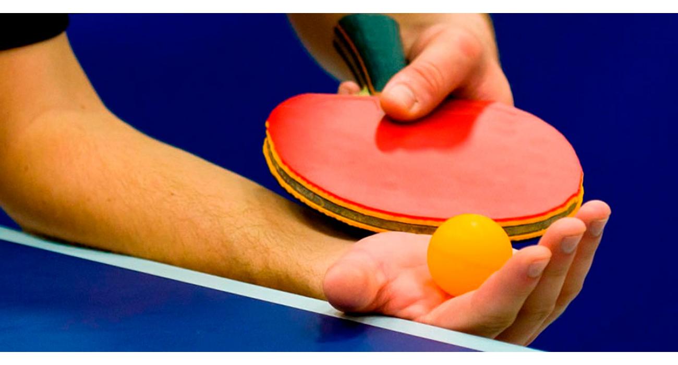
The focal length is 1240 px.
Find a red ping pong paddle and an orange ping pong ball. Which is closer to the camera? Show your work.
Red ping pong paddle: pixel (418, 153), depth ≈ 62.4 cm
Orange ping pong ball: pixel (467, 252), depth ≈ 51.8 cm
Depths: 51.8 < 62.4
Closer to the camera: orange ping pong ball
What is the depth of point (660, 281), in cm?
91.1
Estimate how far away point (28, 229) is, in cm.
67.8
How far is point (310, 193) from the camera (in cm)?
60.0
